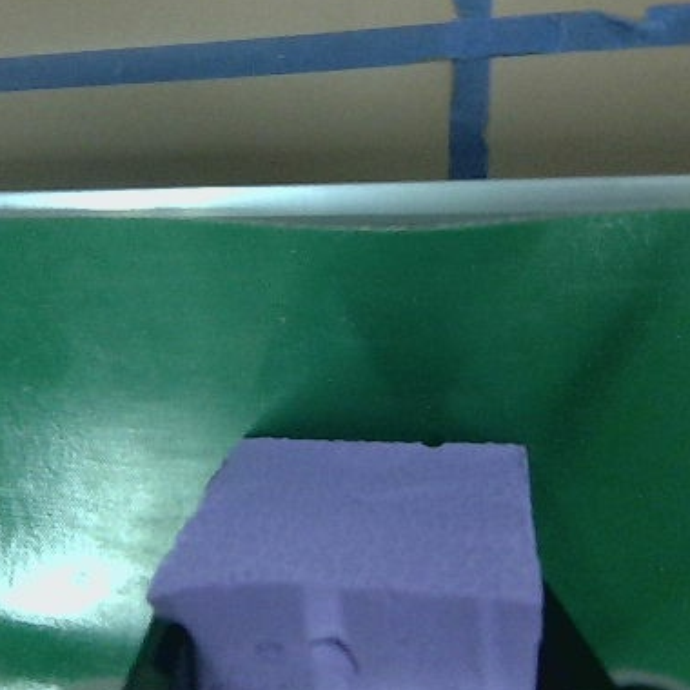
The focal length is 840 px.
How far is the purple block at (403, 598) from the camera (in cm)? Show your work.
True size ~ 6.2 cm
Edge pixels: (149, 598), (543, 598)
Size in pixels = 543 - 149 = 394 px
Depth = focal length * true size / size in pixels = 840 * 6.2 / 394 = 13.2 cm
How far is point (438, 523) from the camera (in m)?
0.145
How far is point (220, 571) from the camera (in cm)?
13.7
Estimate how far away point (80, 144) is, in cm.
24.9
